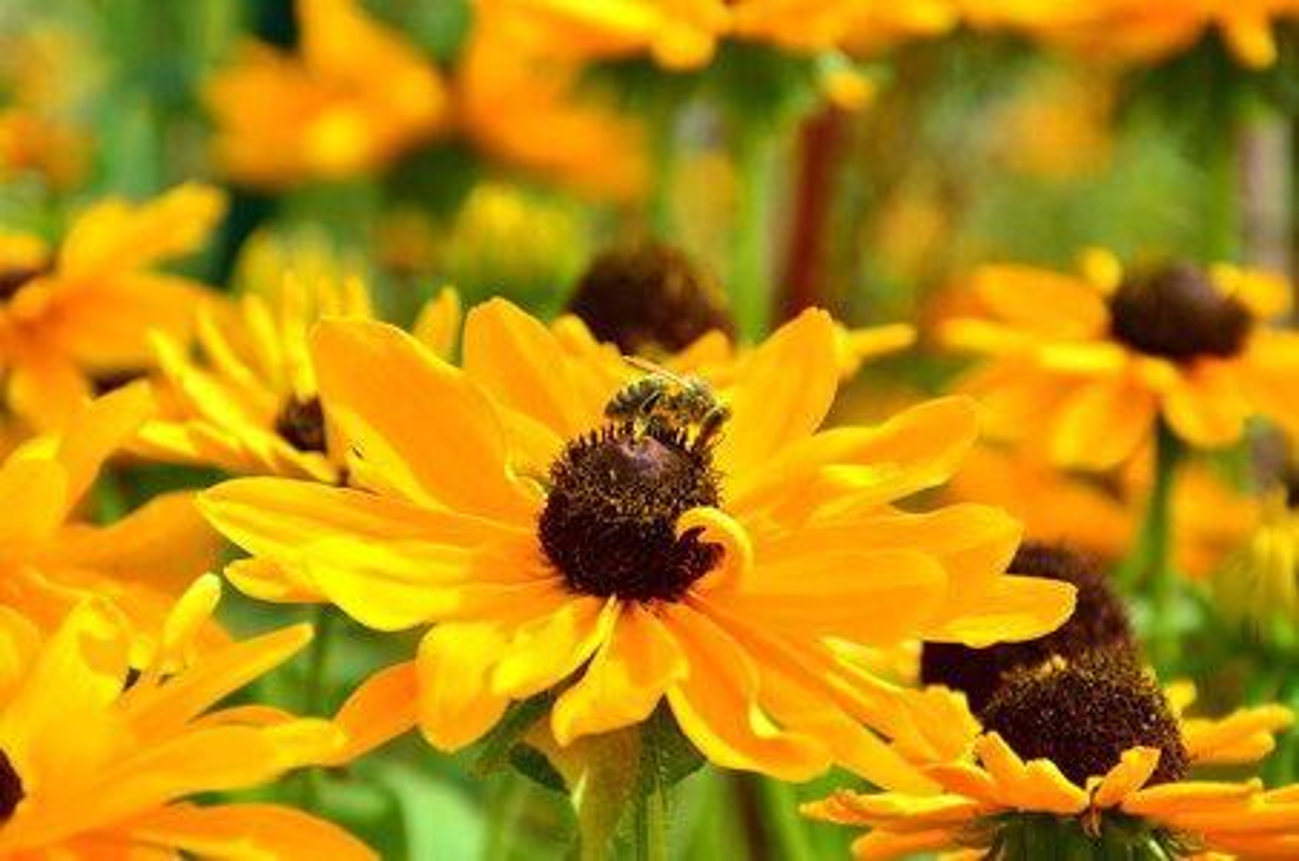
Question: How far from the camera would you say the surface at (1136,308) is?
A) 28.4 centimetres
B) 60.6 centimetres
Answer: B)

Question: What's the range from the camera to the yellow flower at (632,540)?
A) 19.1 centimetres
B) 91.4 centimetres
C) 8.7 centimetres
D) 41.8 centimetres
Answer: D)

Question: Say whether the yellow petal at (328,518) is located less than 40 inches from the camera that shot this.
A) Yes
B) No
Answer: A)

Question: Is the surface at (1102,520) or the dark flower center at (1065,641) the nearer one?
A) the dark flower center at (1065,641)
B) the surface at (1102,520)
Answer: A)

